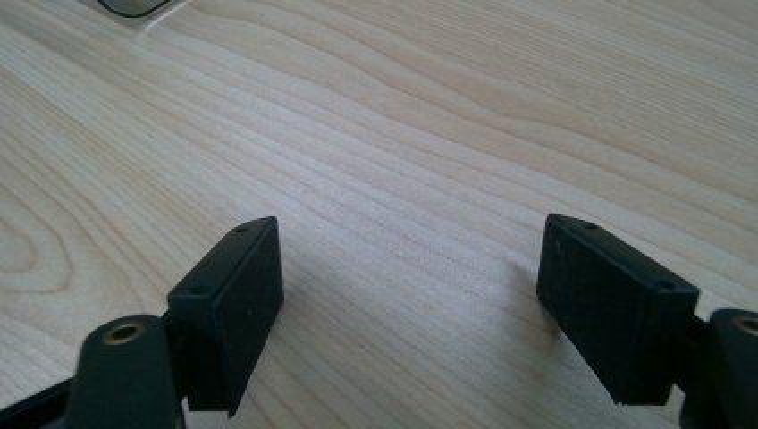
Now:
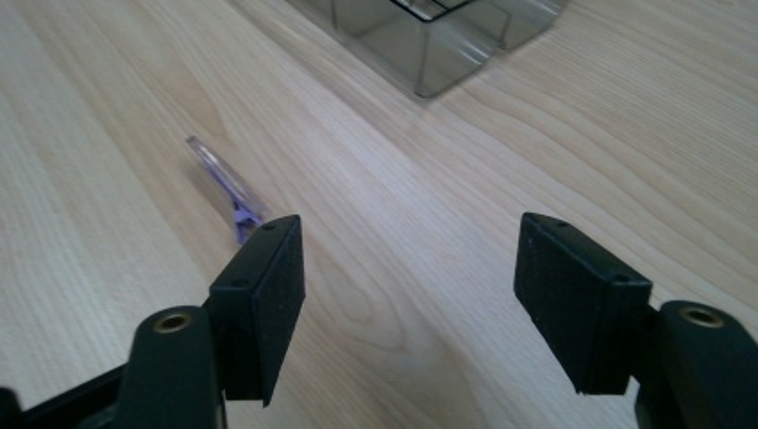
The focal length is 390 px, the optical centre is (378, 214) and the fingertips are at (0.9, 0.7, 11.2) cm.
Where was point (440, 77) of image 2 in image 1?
out of view
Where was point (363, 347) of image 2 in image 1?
[15, 297]
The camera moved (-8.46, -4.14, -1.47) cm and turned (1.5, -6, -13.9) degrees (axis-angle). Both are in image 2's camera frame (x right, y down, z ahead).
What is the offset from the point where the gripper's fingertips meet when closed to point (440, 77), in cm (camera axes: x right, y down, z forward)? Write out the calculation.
Match in image 1: out of view, so can't triangulate
Depth ≈ 17.9 cm
Right of the camera = (x − centre x) × depth ÷ focal length = (440 − 378) × 17.9 ÷ 390 = 2.8 cm
Down from the camera = (y − centre y) × depth ÷ focal length = (77 − 214) × 17.9 ÷ 390 = -6.3 cm
From the fingertips = (right, down, depth) − fingertips = (2.8, -6.3, 17.9) − (0.9, 0.7, 11.2) = (1.9, -7.0, 6.7) cm
Between the fingers? no
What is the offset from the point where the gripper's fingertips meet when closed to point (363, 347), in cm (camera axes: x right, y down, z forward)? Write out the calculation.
Match in image 1: (15, 297)
Lens distortion: small
Corrected for the turn = (15, 297) rotated by (-1.5, 6, 13.9) degrees = (74, 222)
Shift in x = 74 − 363 = -289 px
Pixels from centre = 74 − 378 = -304 px
Depth = (focal length × move right − pixels from centre × move ahead) ÷ shift = (390 × (-8.46) − (-304) × (-1.47)) ÷ (-289) = (-3299.4 − 446.88) ÷ (-289) = -3746.28 ÷ (-289) = 13.0 cm
Right of the camera = (x − centre x) × depth ÷ focal length = (363 − 378) × 13.0 ÷ 390 = -0.5 cm
Down from the camera = (y − centre y) × depth ÷ focal length = (347 − 214) × 13.0 ÷ 390 = 4.4 cm
From the fingertips = (right, down, depth) − fingertips = (-0.5, 4.4, 13.0) − (0.9, 0.7, 11.2) = (-1.4, 3.7, 1.8) cm
Between the fingers? no
